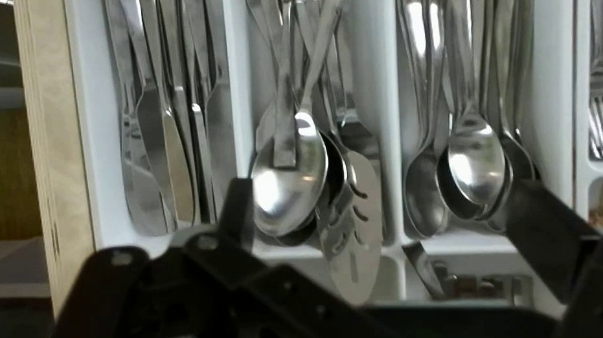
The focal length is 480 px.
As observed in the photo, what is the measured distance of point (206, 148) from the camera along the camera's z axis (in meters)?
0.402

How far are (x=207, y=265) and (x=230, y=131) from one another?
0.295 metres

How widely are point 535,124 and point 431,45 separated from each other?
10.0 centimetres

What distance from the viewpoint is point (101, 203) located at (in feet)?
1.258

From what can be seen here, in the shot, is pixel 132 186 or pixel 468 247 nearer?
pixel 468 247

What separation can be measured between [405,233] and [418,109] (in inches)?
3.86

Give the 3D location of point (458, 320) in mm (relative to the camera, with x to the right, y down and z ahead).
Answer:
(30, 29, 94)

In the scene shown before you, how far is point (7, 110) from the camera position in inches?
47.67

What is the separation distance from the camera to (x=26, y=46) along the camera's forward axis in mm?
316

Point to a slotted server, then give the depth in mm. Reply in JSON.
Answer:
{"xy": [361, 222], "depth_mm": 368}

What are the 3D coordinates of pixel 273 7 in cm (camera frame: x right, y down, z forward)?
(-2.2, -12.9, 37.3)

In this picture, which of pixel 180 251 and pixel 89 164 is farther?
pixel 89 164

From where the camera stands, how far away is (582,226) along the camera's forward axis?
0.129 m

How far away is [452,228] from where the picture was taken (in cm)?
37.6

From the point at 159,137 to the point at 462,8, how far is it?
26.3 cm

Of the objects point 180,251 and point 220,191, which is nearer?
point 180,251

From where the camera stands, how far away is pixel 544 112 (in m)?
0.358

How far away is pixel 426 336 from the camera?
0.089m
